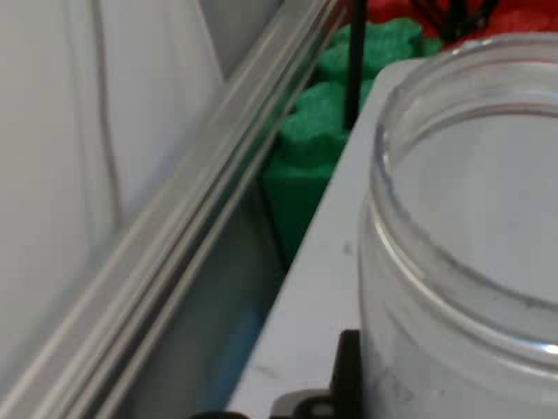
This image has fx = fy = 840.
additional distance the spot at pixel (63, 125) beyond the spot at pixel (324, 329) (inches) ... 6
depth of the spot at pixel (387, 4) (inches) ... 44
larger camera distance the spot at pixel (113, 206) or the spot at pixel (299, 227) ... spot at pixel (299, 227)
